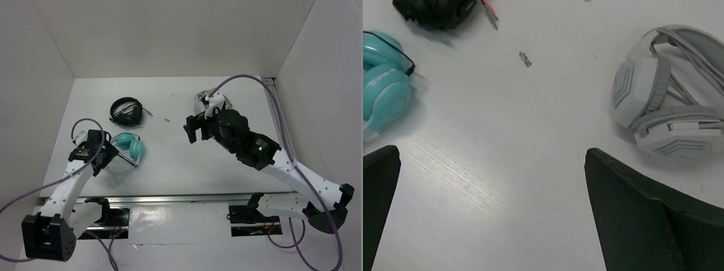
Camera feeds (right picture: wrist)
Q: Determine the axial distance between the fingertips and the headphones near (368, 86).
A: 23.1 cm
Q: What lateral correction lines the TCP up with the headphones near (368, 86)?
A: left by 18.1 cm
